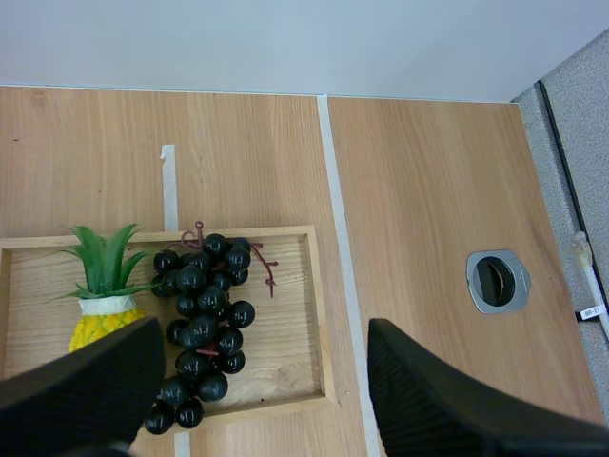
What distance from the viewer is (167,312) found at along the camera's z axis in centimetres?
31.5

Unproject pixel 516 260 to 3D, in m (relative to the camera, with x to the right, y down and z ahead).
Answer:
(0.238, 0.032, 0.416)

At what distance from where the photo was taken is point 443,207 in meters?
0.413

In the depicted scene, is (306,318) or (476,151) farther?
(476,151)

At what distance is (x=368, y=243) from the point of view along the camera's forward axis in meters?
0.383

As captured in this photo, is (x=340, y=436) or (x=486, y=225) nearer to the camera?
(x=340, y=436)

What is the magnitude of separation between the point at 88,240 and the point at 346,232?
0.230 meters

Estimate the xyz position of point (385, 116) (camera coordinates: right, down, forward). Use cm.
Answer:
(9.1, -13.3, 42.4)

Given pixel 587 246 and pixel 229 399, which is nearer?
pixel 229 399

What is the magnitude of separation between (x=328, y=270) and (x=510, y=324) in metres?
0.211

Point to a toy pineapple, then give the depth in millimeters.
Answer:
(100, 296), 258 millimeters

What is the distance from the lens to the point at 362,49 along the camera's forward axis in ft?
1.139

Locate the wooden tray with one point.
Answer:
(286,372)

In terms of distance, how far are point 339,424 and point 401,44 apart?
357 mm

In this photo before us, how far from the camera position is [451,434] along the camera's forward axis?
6.2cm

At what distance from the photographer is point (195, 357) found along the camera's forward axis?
26.5 centimetres

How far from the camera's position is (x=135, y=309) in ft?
0.906

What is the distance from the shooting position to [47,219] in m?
0.318

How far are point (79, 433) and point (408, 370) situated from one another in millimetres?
70
